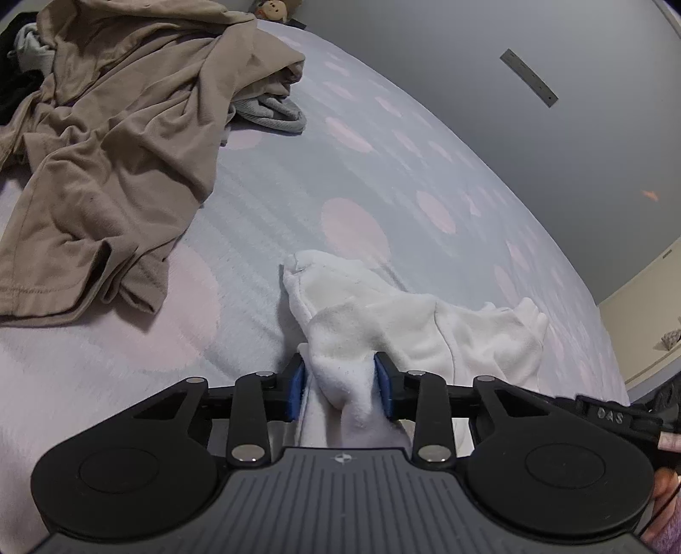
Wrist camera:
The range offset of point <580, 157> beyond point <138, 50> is 131 centimeters.
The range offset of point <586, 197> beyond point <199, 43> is 141 centimeters.
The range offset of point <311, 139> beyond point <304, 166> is 4 centimeters.
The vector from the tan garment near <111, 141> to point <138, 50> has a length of 10 centimeters.
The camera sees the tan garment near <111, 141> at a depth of 14 centimeters.
